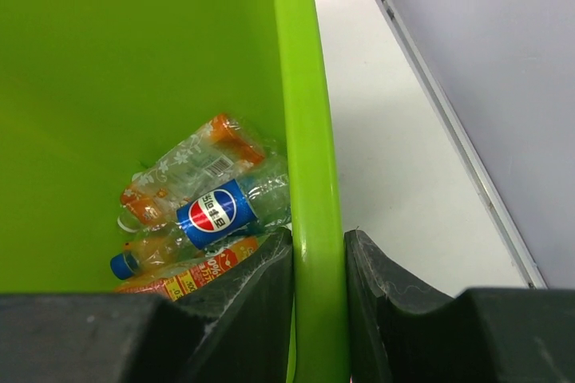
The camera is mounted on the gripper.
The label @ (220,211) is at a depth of 0.37 m.
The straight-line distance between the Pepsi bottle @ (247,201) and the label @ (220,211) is 0.03 m.
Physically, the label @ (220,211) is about 0.08 m in length.
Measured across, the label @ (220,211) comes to 0.05 m.
